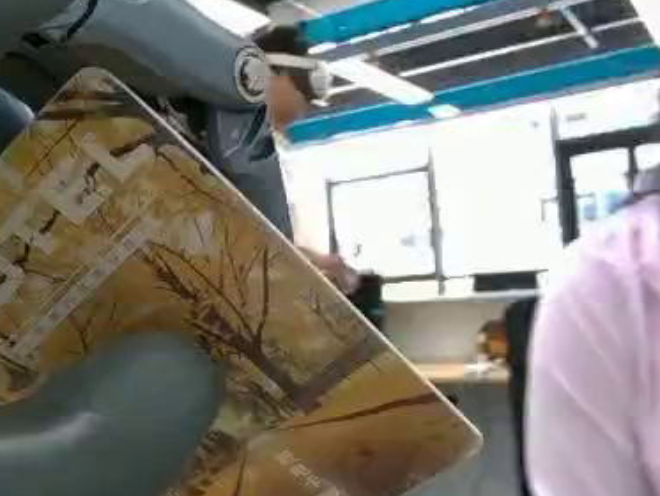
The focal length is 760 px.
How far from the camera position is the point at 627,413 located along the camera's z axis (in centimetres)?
57.2

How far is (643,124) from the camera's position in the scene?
5.396 meters

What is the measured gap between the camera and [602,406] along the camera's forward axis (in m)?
0.581

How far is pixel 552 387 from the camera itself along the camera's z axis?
2.009ft

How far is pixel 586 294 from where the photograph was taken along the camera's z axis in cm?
59.5
